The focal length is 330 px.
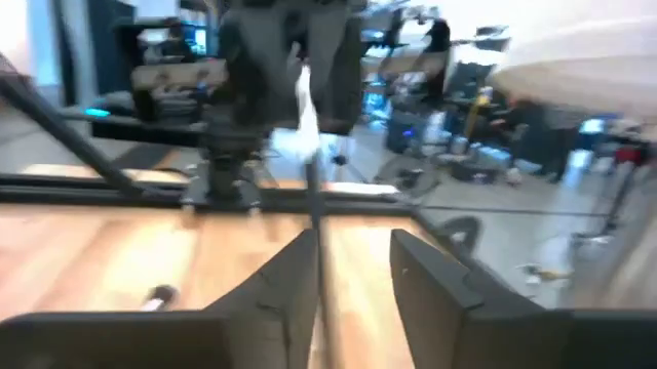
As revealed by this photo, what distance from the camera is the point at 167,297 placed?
1.142 ft

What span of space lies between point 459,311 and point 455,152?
4.73 meters

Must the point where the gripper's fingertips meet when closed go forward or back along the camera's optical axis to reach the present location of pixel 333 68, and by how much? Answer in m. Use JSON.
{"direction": "forward", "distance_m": 0.063}

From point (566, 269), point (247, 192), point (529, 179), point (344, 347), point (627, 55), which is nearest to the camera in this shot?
point (627, 55)

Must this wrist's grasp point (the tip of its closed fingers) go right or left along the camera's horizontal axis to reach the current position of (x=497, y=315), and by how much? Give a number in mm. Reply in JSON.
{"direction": "right", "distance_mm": 19}

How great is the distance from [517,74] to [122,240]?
48.2 centimetres

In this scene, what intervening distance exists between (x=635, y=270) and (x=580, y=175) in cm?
527.8

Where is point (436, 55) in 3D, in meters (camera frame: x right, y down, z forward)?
(0.064, -0.075, 0.191)

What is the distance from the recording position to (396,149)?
4.34 metres

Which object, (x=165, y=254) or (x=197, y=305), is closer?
(x=197, y=305)

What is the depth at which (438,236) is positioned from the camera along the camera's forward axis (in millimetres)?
582

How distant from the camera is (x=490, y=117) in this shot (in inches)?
166.85

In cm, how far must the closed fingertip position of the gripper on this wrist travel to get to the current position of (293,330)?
5.1

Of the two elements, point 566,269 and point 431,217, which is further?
point 566,269

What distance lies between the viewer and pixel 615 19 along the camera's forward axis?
0.14 m

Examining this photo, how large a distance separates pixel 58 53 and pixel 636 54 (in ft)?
17.96

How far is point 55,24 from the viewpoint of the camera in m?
3.98

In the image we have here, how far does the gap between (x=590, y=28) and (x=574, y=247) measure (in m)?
3.34

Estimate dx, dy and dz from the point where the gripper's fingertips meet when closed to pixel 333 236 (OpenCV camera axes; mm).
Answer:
(1, 63, 440)

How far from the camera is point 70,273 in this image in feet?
1.21

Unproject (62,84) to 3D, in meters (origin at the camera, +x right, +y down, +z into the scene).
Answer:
(-3.315, -1.283, 4.146)

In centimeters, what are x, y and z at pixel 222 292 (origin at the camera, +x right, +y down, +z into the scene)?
(-11.8, 12.1, 37.9)

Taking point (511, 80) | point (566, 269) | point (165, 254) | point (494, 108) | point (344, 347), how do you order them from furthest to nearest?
point (494, 108) → point (566, 269) → point (165, 254) → point (344, 347) → point (511, 80)

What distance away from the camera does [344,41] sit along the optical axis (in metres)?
0.17

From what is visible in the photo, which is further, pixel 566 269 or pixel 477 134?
pixel 477 134

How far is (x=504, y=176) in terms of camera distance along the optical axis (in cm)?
432.6

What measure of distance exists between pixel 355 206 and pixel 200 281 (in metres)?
0.34
